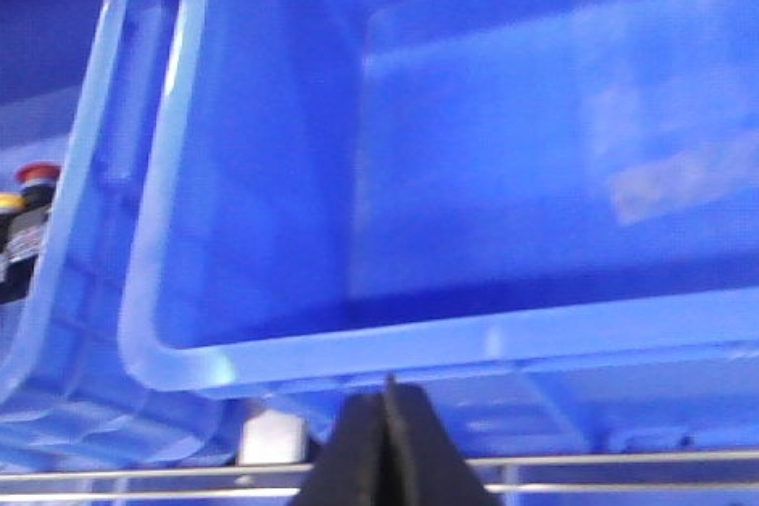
the blue crate seen at (524, 137) less than 750 mm from the end effector fingertips
(Y/N)
Answer: Y.
